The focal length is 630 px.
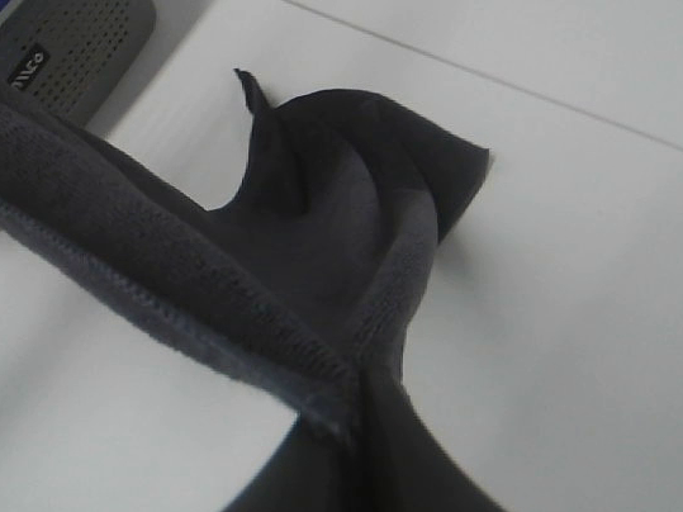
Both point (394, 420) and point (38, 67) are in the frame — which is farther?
point (38, 67)

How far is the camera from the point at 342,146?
1.930 ft

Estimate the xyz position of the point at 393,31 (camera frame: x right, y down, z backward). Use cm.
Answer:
(5.2, -22.5, -63.3)

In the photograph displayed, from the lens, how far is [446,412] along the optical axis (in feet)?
1.677

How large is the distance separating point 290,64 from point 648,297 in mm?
395

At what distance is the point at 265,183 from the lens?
0.585 m

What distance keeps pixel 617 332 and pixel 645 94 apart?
0.228m

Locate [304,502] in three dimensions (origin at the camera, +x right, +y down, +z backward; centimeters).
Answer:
(-0.4, 2.9, -7.5)

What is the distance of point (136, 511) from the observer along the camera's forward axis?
510 millimetres

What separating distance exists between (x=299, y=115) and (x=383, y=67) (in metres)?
0.097

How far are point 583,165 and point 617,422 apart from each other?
0.223m

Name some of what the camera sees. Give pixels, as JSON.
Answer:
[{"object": "towel", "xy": [327, 212]}]

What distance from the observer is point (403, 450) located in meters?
0.087

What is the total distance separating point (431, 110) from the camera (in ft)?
1.973

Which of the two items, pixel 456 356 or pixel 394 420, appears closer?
pixel 394 420

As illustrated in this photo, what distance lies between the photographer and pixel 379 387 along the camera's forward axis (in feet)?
0.352

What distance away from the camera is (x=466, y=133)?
588mm

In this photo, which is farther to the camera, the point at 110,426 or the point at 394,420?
the point at 110,426
